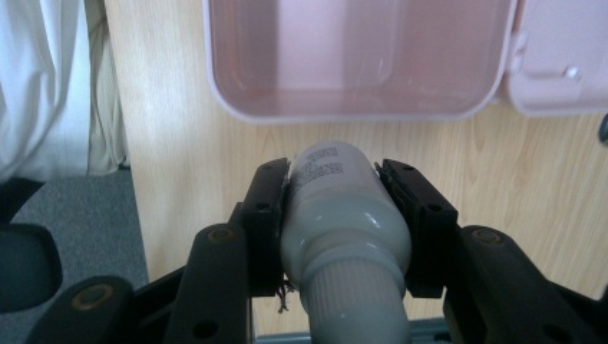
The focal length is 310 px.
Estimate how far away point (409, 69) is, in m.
0.288
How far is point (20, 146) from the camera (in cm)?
28.4
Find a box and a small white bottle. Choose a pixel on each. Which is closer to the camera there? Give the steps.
Box: at (316, 60), depth ~ 27.5 cm
Small white bottle: at (344, 240), depth ~ 6.6 cm
Comparison: 6.6 < 27.5
Closer to the camera: small white bottle
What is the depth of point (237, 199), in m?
0.307
